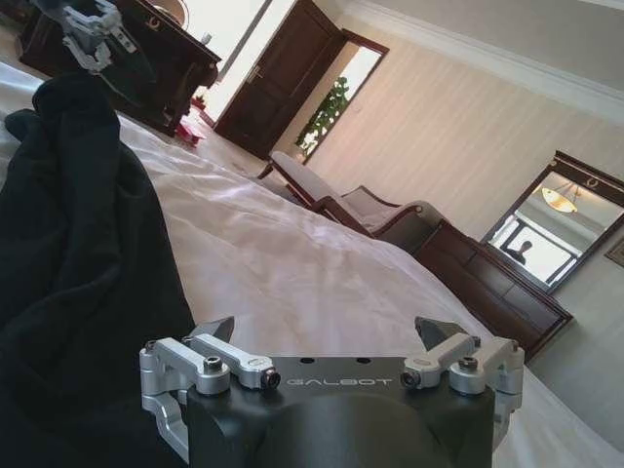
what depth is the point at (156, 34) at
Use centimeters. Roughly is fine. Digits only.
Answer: 287
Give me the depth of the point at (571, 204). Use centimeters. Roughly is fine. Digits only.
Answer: 303
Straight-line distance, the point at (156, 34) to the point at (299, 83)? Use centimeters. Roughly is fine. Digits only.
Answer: 260
